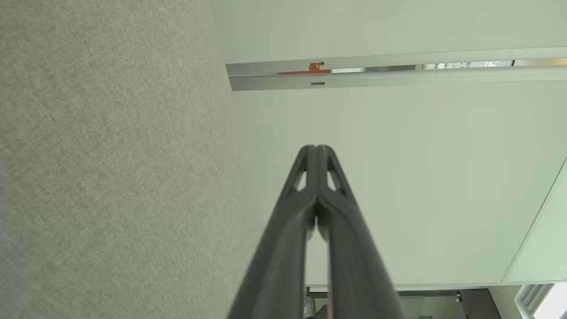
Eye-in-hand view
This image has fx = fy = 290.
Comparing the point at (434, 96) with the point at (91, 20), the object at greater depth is the point at (434, 96).
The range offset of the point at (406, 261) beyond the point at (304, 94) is 32.9 centimeters.
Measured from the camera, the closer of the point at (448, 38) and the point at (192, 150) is the point at (192, 150).
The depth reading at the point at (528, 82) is 62.3 centimeters.
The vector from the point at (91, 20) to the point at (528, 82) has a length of 85.6 centimeters.
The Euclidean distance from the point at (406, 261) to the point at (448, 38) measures 82.9 centimeters.
